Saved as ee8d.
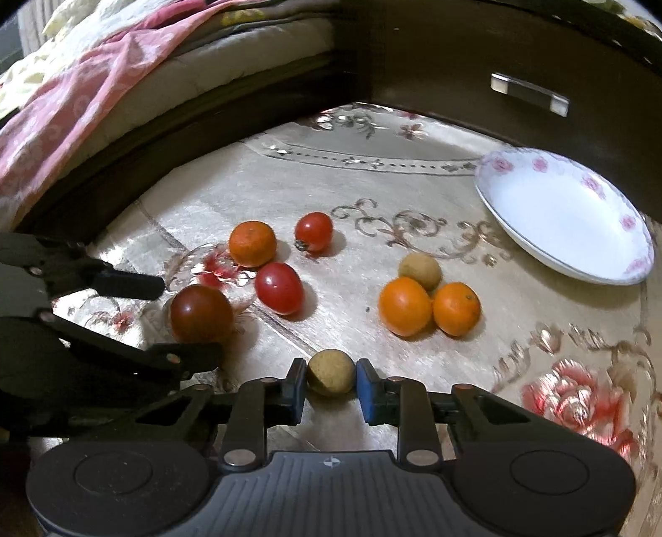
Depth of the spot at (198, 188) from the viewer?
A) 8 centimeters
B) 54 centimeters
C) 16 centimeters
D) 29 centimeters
D) 29 centimeters
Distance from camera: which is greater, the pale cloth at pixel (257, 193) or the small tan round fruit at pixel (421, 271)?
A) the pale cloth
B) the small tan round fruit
A) the pale cloth
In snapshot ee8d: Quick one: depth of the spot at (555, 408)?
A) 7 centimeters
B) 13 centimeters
B) 13 centimeters
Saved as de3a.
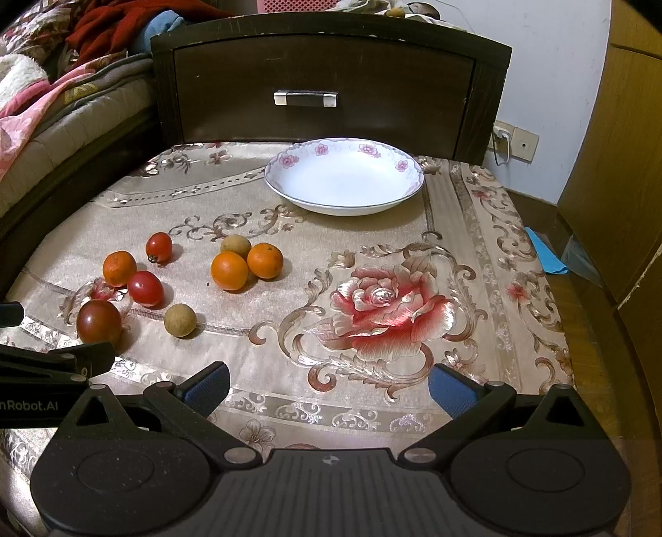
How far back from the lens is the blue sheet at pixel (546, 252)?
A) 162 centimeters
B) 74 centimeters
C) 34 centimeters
B) 74 centimeters
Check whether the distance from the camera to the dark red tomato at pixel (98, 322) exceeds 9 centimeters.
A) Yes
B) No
A) Yes
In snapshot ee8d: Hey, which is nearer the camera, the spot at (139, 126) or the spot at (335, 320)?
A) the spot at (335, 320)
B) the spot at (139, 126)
A) the spot at (335, 320)
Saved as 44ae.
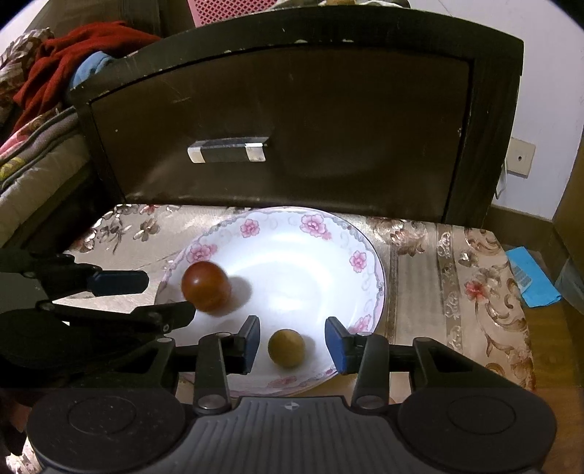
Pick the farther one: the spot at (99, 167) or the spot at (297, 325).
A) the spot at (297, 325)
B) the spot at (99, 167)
B) the spot at (99, 167)
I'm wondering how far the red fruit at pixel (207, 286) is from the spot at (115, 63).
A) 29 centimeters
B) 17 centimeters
A) 29 centimeters
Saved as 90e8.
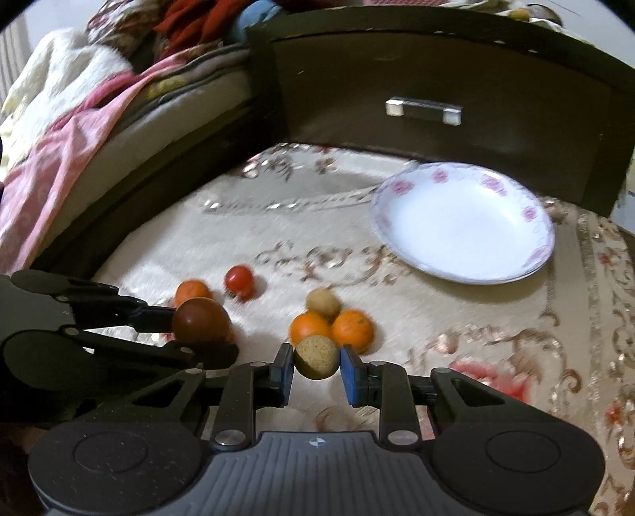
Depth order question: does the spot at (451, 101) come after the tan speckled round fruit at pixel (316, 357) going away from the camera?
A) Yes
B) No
A) Yes
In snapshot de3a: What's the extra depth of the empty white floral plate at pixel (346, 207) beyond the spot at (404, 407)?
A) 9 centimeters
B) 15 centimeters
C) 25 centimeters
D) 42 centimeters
A) 9 centimeters
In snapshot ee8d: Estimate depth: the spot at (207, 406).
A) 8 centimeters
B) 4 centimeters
A) 8 centimeters
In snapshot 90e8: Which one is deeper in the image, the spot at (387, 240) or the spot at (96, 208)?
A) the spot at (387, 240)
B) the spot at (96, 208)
B) the spot at (96, 208)
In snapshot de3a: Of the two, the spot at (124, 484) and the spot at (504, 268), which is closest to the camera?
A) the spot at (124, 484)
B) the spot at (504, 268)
A) the spot at (124, 484)
